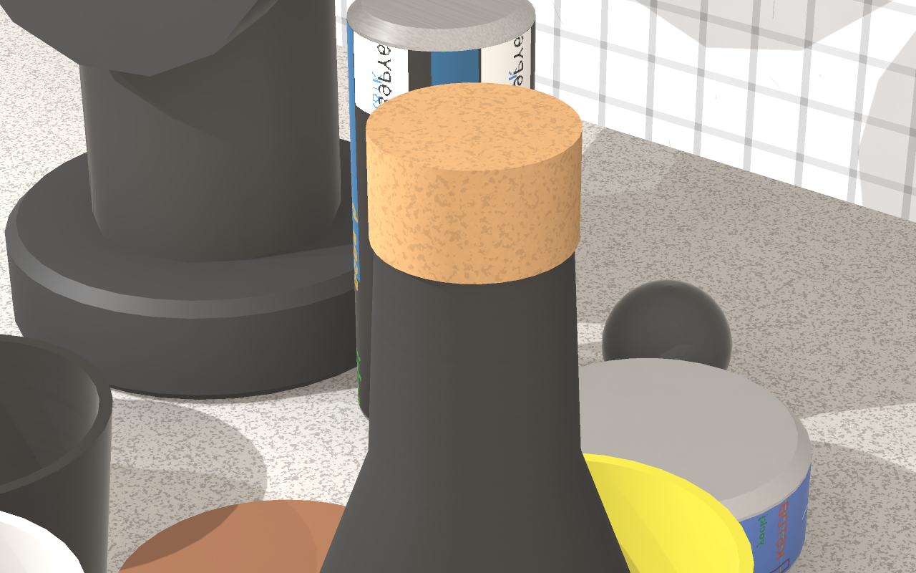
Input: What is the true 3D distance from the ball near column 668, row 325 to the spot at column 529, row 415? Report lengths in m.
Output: 0.350m
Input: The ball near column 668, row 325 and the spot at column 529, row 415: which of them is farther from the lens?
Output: the ball near column 668, row 325
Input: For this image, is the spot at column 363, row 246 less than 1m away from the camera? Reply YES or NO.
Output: YES
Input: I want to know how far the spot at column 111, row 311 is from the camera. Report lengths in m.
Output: 0.677m
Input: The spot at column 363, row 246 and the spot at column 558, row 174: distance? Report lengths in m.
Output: 0.345m
